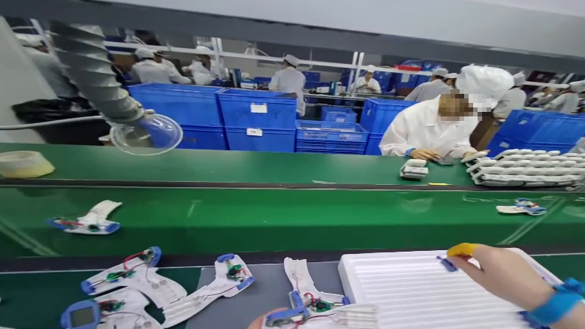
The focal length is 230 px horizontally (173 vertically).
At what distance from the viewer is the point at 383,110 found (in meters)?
1.977

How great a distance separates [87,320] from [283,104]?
1.851m

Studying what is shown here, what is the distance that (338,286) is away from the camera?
1.147 ft

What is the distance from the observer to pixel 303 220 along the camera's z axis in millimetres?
1104

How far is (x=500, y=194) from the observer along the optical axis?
83.0cm

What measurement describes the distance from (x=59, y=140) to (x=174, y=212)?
1.592m

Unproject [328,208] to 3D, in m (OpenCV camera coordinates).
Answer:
(0.186, 0.296, 1.140)

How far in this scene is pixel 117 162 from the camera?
1.047 metres

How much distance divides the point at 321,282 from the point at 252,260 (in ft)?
0.470

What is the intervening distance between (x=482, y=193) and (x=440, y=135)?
49.6cm

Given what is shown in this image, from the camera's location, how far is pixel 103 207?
2.005ft

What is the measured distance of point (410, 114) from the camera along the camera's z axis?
118.1 centimetres

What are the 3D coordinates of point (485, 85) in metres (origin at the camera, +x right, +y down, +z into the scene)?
(0.740, -0.398, 0.926)

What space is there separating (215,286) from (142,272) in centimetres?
13.3

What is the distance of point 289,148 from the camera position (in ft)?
7.079

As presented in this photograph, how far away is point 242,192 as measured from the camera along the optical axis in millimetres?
985

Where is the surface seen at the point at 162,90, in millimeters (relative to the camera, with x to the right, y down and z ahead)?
(-828, -602, 1797)

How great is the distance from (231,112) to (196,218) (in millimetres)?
1241
